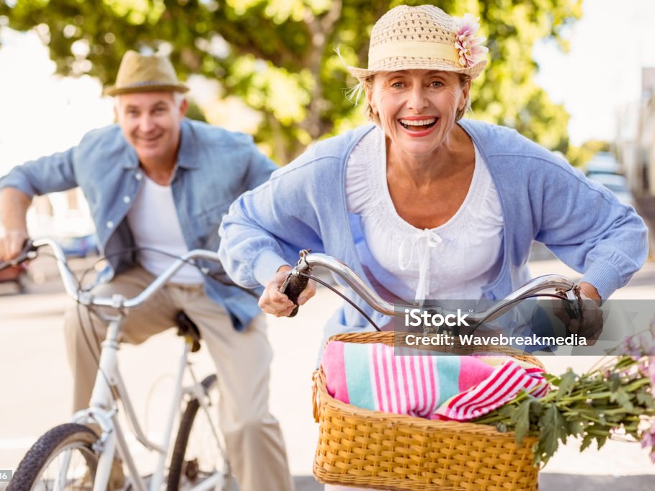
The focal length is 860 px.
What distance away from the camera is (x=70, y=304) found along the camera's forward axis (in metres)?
3.51

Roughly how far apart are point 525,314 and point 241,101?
17.1m

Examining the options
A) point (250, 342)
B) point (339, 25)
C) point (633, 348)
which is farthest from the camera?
point (339, 25)

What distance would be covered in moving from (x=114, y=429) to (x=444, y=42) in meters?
1.72

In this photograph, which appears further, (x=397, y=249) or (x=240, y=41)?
(x=240, y=41)

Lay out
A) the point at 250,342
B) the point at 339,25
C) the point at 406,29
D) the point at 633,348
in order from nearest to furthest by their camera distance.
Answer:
the point at 633,348
the point at 406,29
the point at 250,342
the point at 339,25

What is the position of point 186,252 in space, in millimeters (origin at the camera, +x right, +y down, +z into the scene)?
(-623, 30, 3801)

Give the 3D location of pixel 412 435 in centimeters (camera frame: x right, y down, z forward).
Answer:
(17, 39, 177)

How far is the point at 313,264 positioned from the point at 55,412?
17.7 feet

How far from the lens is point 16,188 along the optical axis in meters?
3.71

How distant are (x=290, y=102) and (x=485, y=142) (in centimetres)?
1586

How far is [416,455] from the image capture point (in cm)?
178

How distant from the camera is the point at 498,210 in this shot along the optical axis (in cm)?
243

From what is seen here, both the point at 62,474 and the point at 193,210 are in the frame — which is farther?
the point at 193,210

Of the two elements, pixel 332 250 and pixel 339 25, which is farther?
pixel 339 25

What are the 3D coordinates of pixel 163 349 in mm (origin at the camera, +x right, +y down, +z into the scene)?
(-1862, 1180, 9762)

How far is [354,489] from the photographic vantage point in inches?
88.2

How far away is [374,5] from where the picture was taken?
1669 centimetres

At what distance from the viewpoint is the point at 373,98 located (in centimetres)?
242

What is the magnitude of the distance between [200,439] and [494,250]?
2.01 metres

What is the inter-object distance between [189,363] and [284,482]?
0.66m

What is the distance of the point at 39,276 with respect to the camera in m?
24.3

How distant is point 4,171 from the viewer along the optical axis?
32830mm
